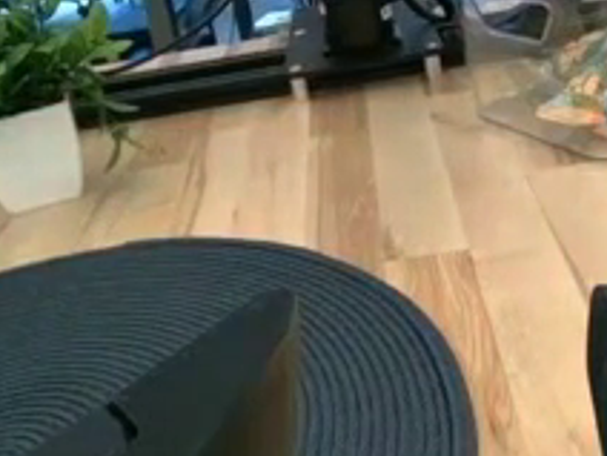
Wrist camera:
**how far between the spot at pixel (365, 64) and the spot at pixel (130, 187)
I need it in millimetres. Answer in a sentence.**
That's roughly 217mm.

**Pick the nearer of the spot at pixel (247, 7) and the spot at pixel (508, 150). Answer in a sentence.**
The spot at pixel (508, 150) sits closer.

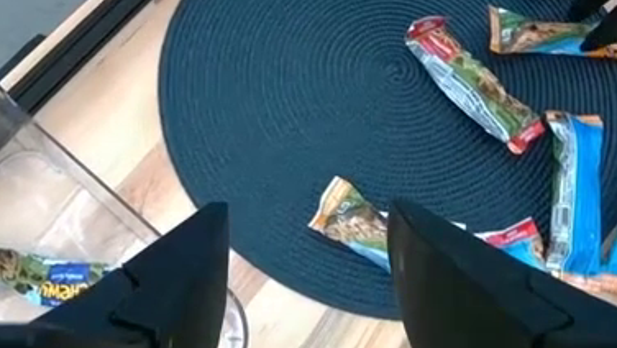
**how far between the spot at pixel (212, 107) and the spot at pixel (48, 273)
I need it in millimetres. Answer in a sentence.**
That's roughly 169mm.

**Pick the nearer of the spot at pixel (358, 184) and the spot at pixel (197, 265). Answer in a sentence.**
The spot at pixel (197, 265) sits closer.

